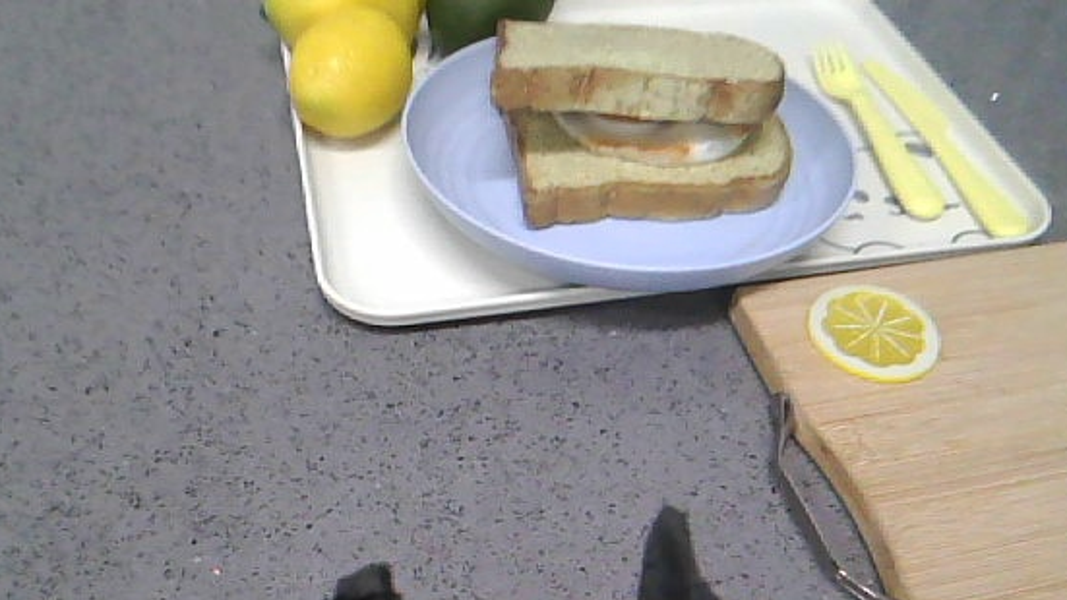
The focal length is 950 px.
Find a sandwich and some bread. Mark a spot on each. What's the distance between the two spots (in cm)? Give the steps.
Sandwich: pixel (636, 120), depth ≈ 46.3 cm
Bread: pixel (643, 72), depth ≈ 43.3 cm
Difference across the image ≈ 1.3 cm
Depth difference = 46.3 − 43.3 = 3.0 cm
Distance = √(difference across the image² + depth difference²) = √(1.3² + 3.0²) = 3.3 cm
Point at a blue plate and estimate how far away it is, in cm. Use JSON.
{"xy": [463, 163], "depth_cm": 50.3}
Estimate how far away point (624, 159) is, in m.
0.46
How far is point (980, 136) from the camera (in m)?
0.54
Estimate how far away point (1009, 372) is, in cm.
42.2
